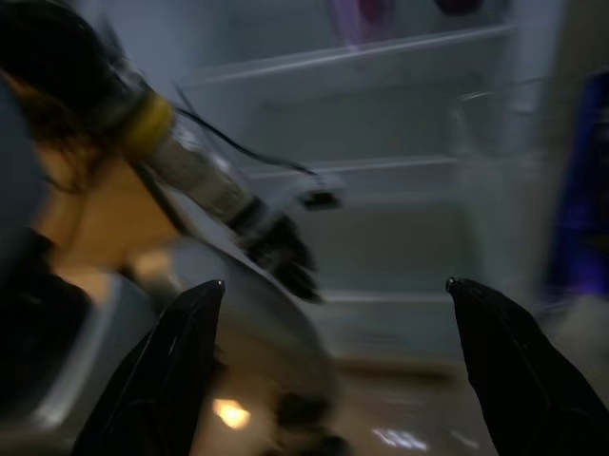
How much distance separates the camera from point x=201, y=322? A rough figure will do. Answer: About 0.09 metres
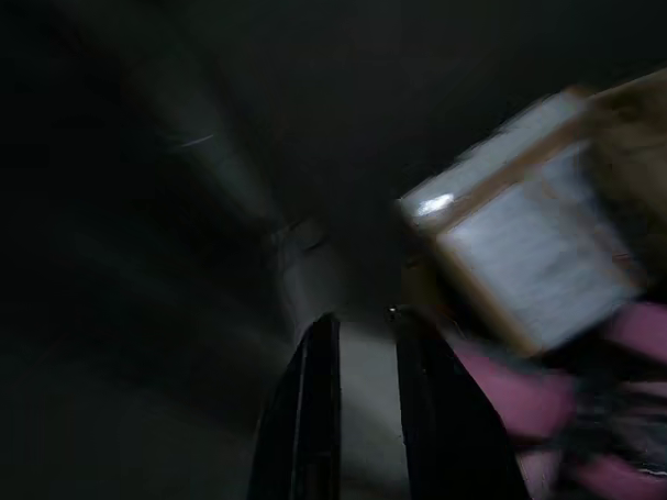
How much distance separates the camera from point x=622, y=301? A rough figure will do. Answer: About 0.44 metres
